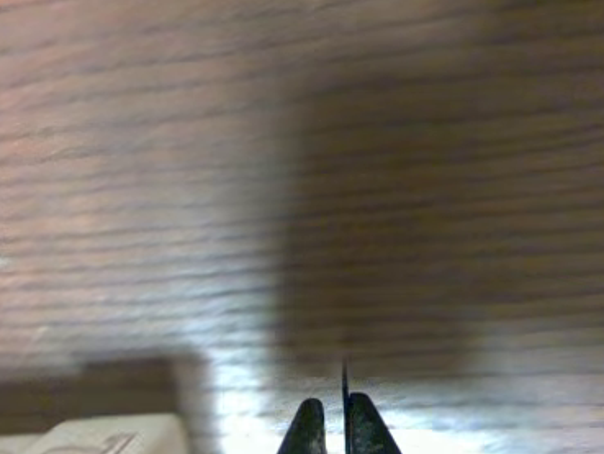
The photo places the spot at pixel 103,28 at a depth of eleven centimetres.
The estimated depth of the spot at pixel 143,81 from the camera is eleven centimetres.
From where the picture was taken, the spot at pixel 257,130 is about ten centimetres away.
